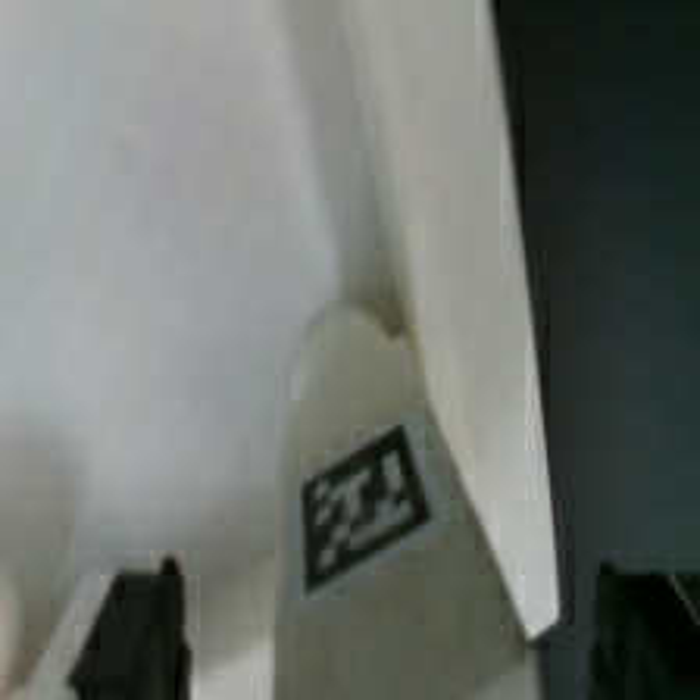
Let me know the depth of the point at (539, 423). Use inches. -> 5.0 in, roughly.
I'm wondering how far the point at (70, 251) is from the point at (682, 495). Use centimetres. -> About 19.7 cm apart.
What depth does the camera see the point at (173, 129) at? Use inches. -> Roughly 5.0 in.
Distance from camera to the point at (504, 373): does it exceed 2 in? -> Yes
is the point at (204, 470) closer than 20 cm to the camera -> Yes
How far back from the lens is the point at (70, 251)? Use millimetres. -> That's 130 mm.
